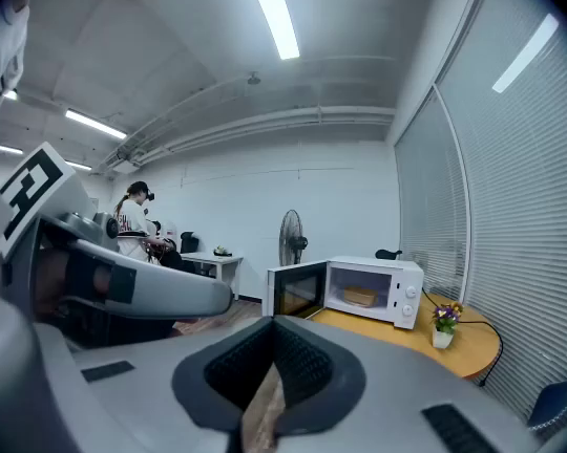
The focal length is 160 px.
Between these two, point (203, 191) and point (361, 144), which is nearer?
point (361, 144)

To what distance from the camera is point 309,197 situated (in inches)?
89.70

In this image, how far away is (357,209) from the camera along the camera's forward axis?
2.081m

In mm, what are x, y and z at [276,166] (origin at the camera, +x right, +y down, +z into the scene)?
(-106, -969, 2457)

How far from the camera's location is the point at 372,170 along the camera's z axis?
2091 millimetres

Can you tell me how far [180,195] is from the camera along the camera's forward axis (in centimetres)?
289.4

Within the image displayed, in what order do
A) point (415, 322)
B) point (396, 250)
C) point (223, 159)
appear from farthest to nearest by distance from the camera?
point (223, 159) > point (396, 250) > point (415, 322)

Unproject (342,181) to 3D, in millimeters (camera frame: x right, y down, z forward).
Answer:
(856, -647, 2185)

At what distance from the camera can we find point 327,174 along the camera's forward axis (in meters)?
2.256

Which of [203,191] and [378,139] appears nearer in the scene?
[378,139]

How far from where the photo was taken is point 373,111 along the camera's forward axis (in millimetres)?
1665

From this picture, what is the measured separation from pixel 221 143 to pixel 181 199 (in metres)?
1.395

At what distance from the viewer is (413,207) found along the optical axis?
4.719 ft

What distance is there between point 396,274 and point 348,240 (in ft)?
5.162

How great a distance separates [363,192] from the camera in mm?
2087

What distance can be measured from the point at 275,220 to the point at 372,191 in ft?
4.779

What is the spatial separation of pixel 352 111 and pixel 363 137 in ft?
1.924

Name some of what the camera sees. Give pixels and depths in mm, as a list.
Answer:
- container (361, 297): 654 mm
